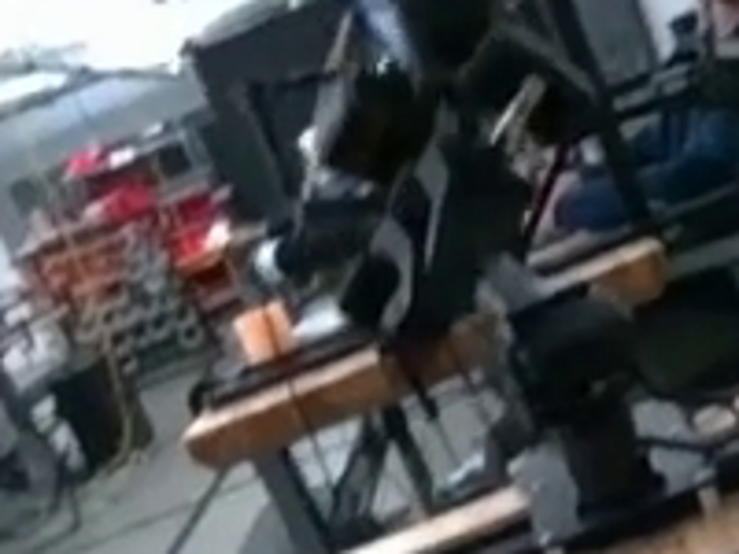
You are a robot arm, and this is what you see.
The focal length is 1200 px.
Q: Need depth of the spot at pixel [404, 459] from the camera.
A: ~301.0 cm
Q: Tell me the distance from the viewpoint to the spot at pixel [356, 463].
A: ~240.8 cm
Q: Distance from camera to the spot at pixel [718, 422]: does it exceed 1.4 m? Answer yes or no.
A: No
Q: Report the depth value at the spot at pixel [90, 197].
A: ~512.9 cm
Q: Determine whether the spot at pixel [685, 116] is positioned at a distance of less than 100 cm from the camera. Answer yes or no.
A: No
